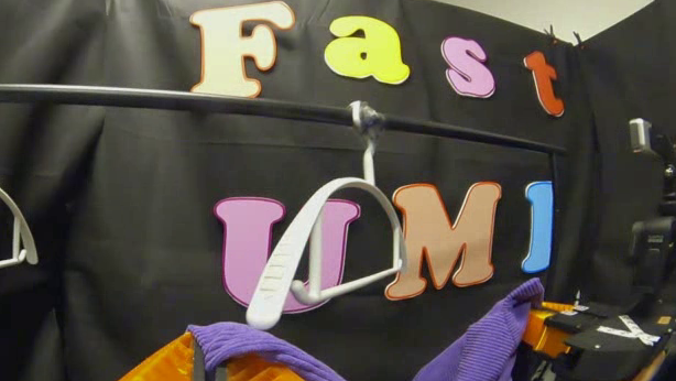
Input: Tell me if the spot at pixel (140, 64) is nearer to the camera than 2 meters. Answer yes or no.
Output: yes
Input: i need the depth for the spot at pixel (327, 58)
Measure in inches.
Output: 33 inches
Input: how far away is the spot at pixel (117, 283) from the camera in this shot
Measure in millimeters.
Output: 583 millimeters
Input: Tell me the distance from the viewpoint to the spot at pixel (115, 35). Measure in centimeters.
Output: 68 centimeters
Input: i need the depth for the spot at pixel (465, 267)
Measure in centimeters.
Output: 81 centimeters
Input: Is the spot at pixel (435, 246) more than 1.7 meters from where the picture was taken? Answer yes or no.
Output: no
